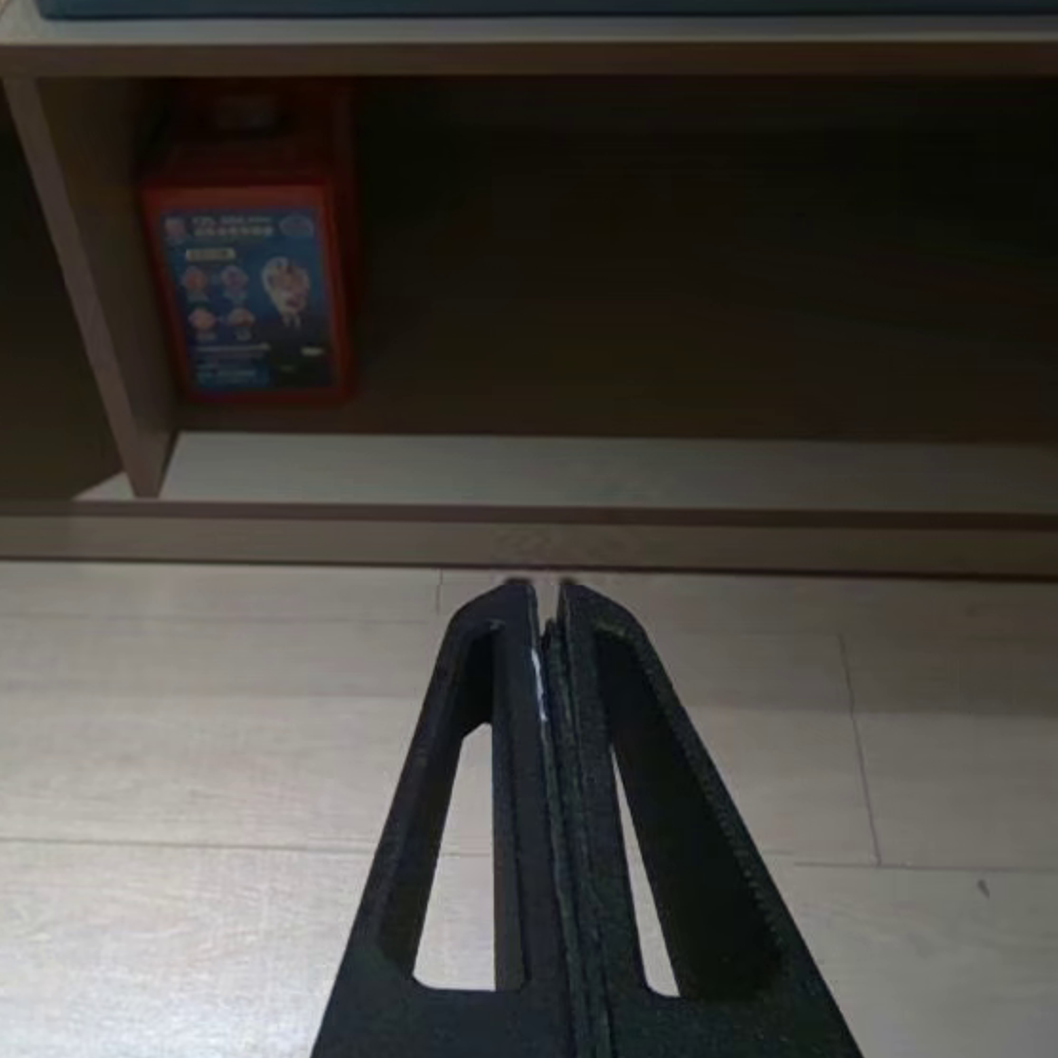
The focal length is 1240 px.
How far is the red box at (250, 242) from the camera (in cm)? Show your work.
Actual size ~ 14.5 cm
Edges: (149, 244), (353, 241)
Size in pixels = sqrt((353 - 149)**2 + (244 - 241)**2) = 204 px
Depth = focal length * actual size / size in pixels = 1240 * 14.5 / 204 = 88.1 cm
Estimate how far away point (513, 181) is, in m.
1.143
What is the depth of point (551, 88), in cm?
116.1
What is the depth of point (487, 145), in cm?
117.5
